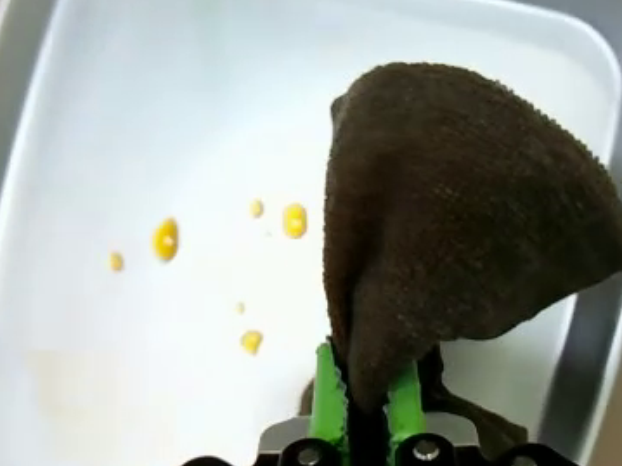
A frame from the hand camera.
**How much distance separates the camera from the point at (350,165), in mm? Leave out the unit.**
124

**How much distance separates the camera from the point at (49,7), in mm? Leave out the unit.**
281

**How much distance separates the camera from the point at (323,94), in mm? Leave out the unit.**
259

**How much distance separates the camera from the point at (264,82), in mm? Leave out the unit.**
265

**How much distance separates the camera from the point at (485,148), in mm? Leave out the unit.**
113

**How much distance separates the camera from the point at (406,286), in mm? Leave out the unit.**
116

